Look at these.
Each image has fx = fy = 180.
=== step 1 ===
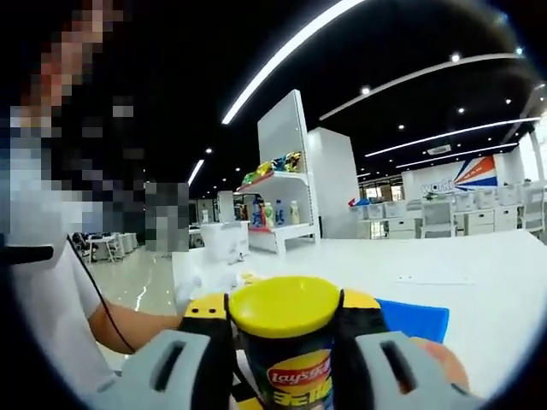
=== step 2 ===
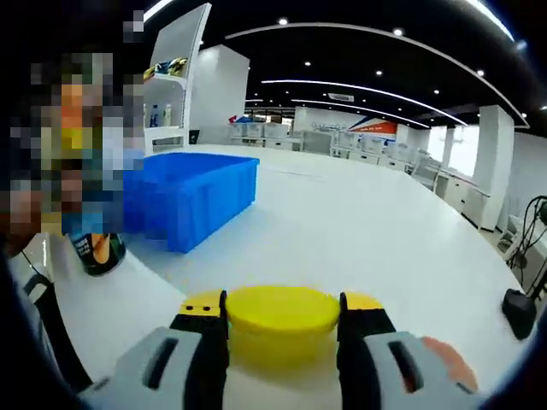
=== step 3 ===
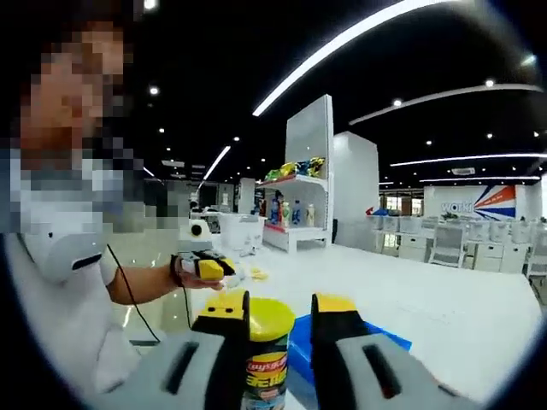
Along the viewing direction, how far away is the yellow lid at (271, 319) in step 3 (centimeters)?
15.3 centimeters

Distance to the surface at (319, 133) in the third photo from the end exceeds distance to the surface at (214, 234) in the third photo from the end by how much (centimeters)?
195.2 centimeters

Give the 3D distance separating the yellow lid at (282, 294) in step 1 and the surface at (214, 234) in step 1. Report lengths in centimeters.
103.8 centimeters

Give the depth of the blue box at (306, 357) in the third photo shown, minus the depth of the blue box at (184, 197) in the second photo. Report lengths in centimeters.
6.8 centimeters

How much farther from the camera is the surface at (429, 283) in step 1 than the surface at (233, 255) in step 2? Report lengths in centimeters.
18.5 centimeters

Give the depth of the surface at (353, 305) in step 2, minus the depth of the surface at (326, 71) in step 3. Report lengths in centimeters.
-185.9 centimeters

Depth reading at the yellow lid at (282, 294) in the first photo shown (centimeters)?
9.6 centimeters

